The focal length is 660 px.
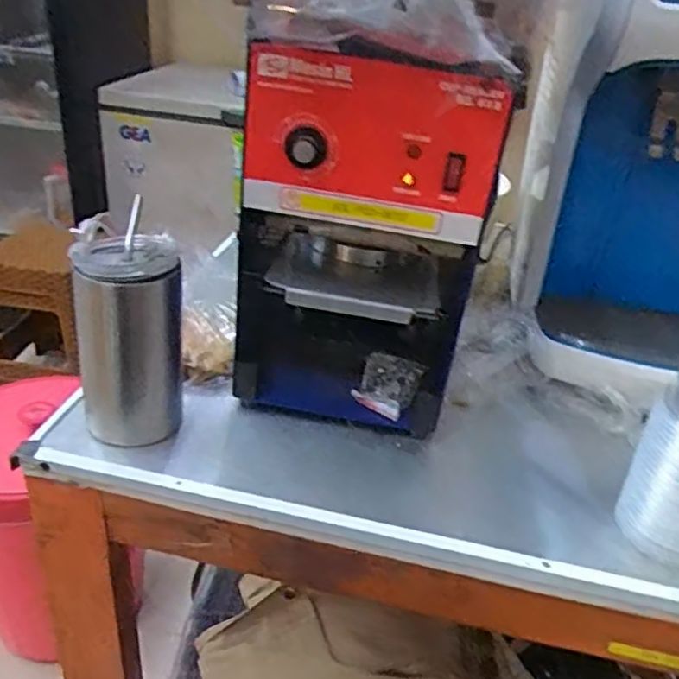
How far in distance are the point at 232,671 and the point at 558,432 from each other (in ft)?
1.464

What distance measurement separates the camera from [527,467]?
2.094ft

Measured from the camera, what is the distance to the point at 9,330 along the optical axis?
2.277m

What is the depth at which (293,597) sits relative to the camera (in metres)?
0.805

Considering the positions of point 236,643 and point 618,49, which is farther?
point 236,643

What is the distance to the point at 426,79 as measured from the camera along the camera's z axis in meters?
0.459

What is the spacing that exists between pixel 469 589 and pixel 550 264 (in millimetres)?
354

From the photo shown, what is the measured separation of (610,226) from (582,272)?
6.0cm

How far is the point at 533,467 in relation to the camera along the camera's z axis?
0.640 meters

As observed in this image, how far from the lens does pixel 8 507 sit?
1150mm

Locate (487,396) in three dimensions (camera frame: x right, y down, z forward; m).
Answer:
(0.157, 0.061, 0.696)

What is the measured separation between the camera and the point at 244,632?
30.71 inches

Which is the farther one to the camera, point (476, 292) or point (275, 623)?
point (476, 292)

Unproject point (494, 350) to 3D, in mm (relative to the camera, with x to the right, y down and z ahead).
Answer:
(167, 12, 709)

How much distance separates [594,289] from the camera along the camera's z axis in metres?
0.732

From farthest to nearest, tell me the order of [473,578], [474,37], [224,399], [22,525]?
[22,525], [224,399], [473,578], [474,37]

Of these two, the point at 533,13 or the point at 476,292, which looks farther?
the point at 476,292

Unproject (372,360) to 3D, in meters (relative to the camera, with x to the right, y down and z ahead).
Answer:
(0.033, 0.021, 0.651)

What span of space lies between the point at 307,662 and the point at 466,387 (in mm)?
365

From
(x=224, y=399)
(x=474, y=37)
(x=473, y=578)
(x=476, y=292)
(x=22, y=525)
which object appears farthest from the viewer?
(x=22, y=525)

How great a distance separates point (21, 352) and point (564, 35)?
2237 mm

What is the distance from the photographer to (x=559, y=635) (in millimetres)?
546

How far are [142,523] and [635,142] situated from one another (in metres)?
0.572
